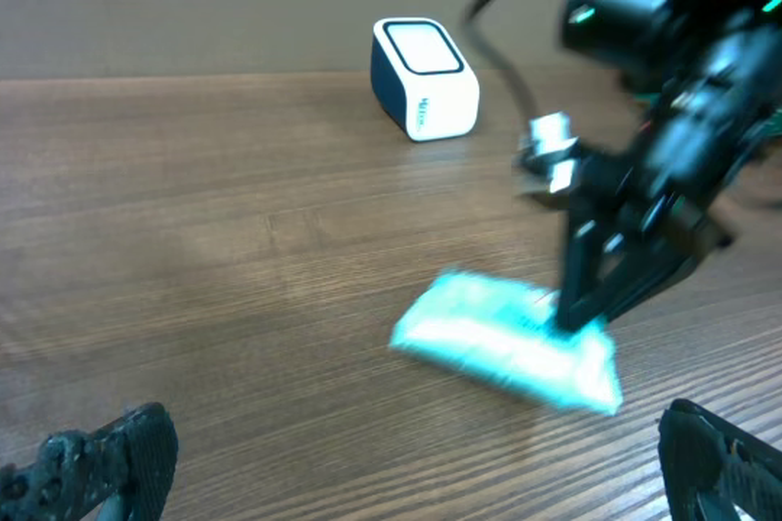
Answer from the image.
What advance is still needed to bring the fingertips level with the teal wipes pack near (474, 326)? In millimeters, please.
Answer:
164 mm
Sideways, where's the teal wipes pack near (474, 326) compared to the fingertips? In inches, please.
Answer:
1.3 in to the right
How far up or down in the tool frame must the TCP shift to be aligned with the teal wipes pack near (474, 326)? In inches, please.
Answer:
3.4 in down
